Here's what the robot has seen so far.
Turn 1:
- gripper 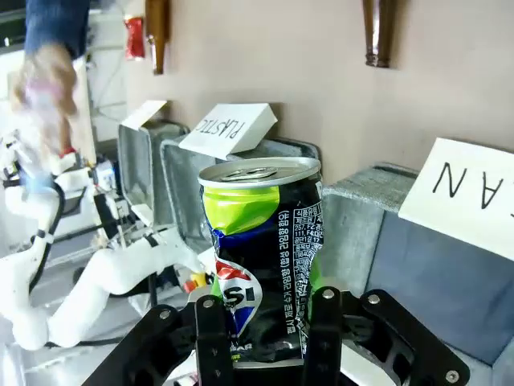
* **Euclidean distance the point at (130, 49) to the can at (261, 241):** 774mm
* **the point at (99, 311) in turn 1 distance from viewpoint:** 739mm
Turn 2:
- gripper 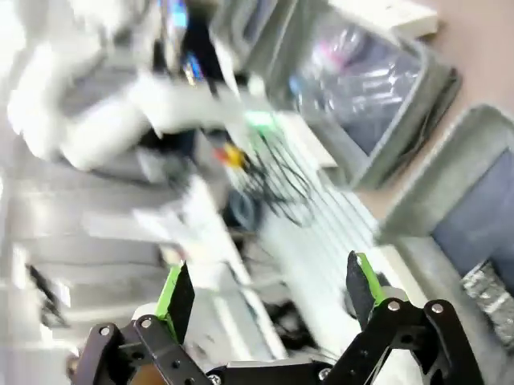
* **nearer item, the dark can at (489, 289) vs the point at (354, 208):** the dark can at (489, 289)
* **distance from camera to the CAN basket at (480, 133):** 256mm
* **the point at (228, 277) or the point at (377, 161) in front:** the point at (377, 161)
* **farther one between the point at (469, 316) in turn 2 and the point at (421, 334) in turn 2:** the point at (469, 316) in turn 2
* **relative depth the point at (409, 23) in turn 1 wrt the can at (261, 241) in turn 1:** 130mm
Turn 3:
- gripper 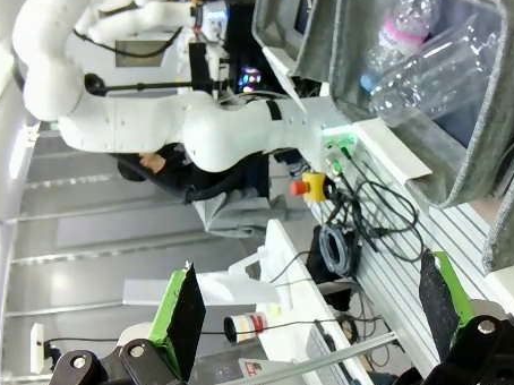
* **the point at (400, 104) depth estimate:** 506mm
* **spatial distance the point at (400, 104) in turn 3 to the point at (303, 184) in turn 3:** 590mm
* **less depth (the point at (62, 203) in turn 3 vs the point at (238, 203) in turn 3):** the point at (238, 203) in turn 3
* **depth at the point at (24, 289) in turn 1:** 640mm
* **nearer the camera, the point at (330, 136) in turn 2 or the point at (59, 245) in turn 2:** the point at (330, 136) in turn 2
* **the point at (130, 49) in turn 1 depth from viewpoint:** 666mm
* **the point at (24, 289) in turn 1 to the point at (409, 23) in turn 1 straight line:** 1037mm
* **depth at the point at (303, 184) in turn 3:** 1085mm
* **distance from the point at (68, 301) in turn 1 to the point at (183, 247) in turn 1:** 404mm
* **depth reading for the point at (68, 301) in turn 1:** 701mm
